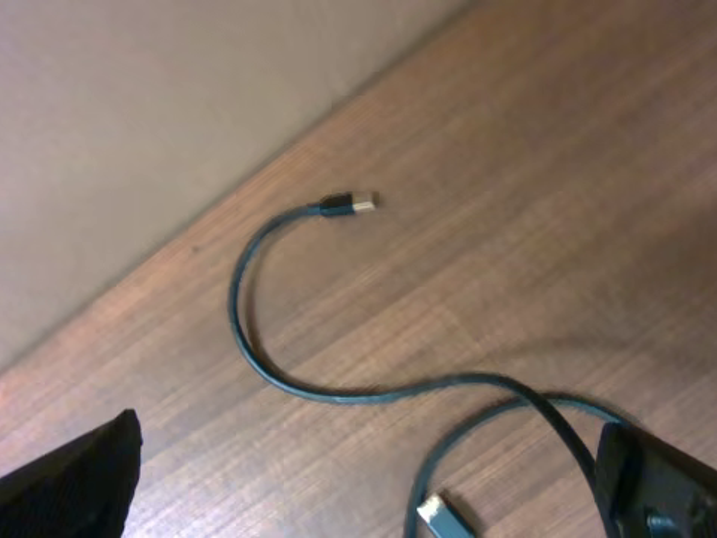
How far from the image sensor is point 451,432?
24.1 centimetres

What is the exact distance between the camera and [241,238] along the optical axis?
0.311 metres

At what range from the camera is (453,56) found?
0.317 metres

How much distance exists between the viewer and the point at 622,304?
24.0 centimetres

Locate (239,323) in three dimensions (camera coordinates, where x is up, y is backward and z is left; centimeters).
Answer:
(-3.3, -29.1, 7.0)

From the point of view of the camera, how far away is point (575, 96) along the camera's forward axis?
0.285 metres

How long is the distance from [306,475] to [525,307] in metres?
0.144

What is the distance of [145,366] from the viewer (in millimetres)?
298

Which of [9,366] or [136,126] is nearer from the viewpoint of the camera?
[136,126]

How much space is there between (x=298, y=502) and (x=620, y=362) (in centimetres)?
17.7

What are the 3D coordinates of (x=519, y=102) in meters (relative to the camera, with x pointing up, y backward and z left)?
(0.102, -0.294, -0.099)

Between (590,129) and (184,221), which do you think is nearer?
(590,129)

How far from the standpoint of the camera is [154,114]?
0.253m

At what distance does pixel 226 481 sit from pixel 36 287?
0.161 m

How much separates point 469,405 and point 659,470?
0.562ft

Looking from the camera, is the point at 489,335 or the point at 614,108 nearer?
the point at 489,335

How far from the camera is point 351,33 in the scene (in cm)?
28.4
